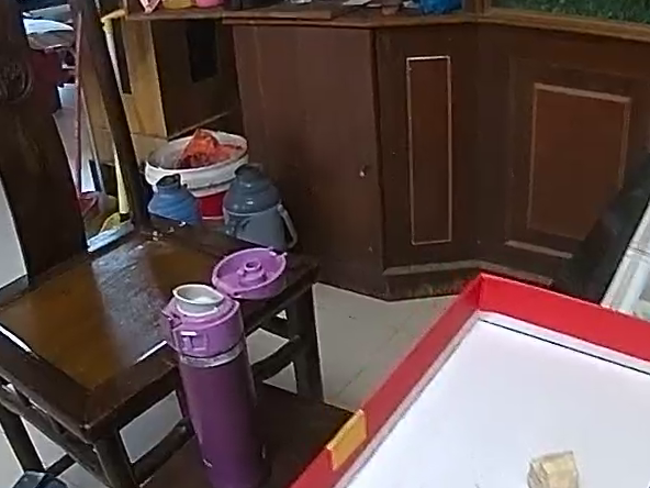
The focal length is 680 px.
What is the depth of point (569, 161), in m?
1.496
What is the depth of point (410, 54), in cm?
147.3
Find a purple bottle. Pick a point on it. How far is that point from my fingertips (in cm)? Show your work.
Where the fingertips would meet: pixel (358, 455), depth ≈ 13.1 cm
Purple bottle: pixel (204, 326), depth ≈ 52.8 cm
Ahead = object depth - fingertip depth = 52.8 - 13.1 = 39.7 cm
Right of the fingertips ≈ -12.3 cm
Down from the fingertips ≈ 0.3 cm
Straight-line distance = √(ahead² + right² + down²) = √(39.7² + (-12.3)² + 0.3²) = 41.6 cm
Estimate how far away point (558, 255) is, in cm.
163.1
